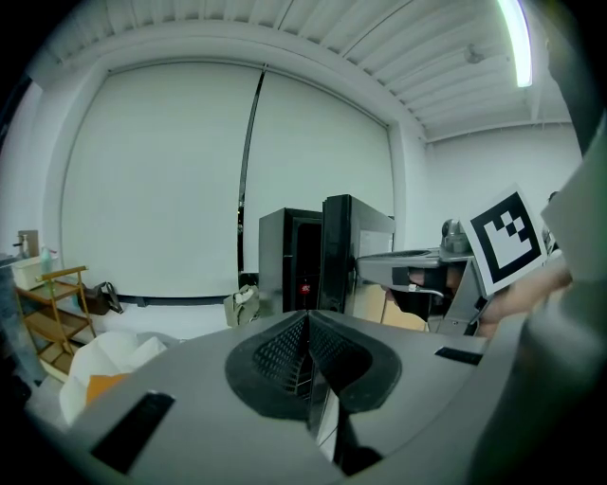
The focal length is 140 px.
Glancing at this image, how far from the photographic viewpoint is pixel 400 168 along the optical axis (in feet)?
4.874

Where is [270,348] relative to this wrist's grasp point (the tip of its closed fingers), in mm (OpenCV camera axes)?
(-27, 7, -40)

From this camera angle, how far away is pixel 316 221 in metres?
0.334

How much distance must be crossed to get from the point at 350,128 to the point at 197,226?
1708mm

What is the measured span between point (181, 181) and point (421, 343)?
1189mm

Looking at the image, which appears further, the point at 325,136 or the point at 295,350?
the point at 325,136

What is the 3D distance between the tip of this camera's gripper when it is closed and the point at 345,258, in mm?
69

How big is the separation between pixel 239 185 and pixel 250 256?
0.519m

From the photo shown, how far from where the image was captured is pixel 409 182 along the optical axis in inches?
58.61

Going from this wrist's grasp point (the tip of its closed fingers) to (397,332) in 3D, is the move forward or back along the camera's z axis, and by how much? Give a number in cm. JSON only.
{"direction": "back", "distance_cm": 4.6}

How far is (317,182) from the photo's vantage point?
116.7 centimetres

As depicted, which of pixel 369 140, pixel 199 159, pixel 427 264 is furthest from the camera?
pixel 369 140

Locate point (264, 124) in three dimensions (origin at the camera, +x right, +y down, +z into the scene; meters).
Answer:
(-0.316, -0.932, 0.922)

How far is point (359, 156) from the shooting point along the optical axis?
4.385 ft

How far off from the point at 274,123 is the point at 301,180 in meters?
0.532

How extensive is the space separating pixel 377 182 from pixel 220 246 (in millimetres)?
1686

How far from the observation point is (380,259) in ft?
0.495

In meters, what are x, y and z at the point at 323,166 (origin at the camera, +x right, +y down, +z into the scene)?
(0.174, -0.674, 1.176)

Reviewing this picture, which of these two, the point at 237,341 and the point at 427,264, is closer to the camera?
the point at 237,341

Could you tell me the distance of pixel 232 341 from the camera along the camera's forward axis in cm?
6.3

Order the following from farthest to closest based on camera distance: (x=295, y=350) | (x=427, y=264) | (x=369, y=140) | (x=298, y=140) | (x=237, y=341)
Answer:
(x=369, y=140) > (x=298, y=140) > (x=427, y=264) > (x=295, y=350) > (x=237, y=341)

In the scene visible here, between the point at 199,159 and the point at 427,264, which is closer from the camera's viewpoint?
the point at 427,264

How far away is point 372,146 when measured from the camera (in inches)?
55.53

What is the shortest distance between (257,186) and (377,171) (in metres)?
1.332

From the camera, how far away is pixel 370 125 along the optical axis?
4.577ft

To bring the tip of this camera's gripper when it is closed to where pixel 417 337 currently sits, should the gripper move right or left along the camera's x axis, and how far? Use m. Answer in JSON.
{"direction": "right", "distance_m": 0.052}

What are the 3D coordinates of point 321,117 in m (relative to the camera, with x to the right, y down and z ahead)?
(0.171, -1.196, 1.115)
